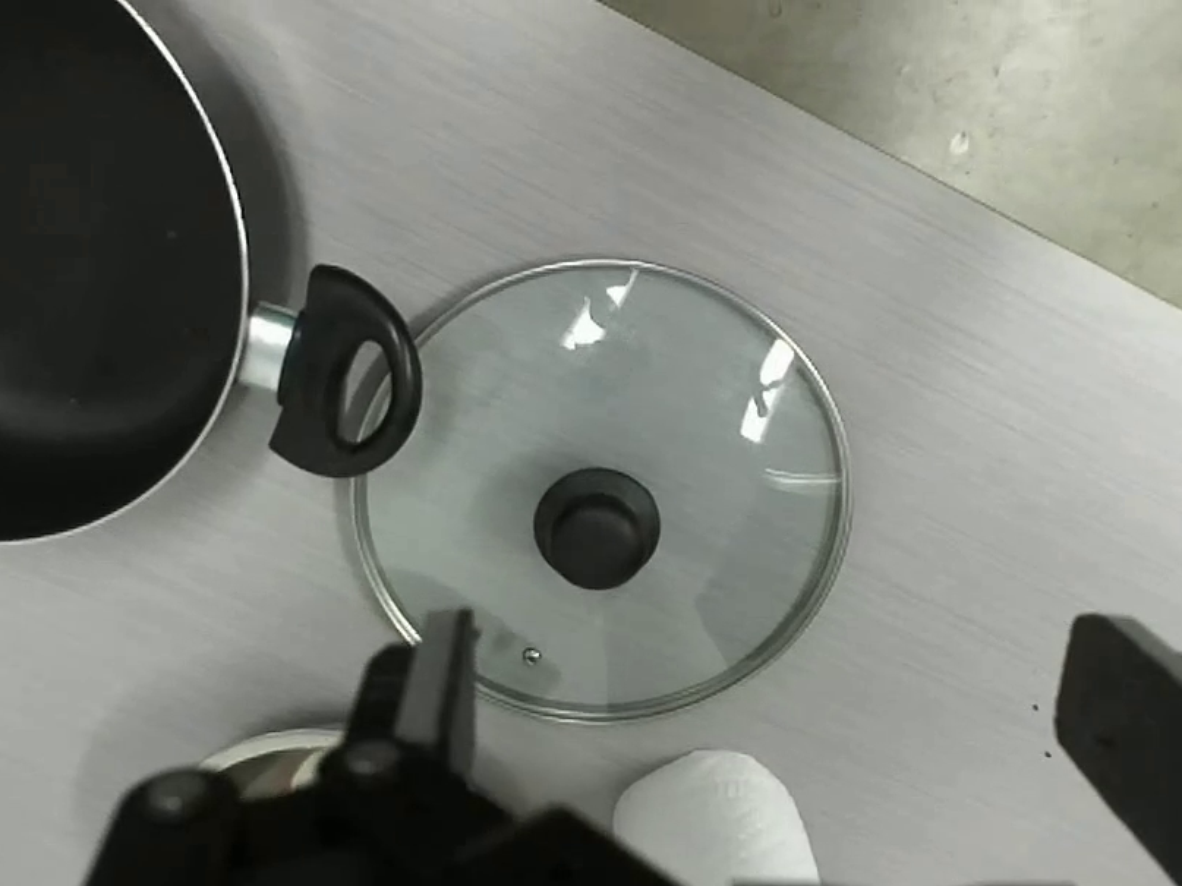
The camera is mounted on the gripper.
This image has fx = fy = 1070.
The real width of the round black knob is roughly 0.057 m.
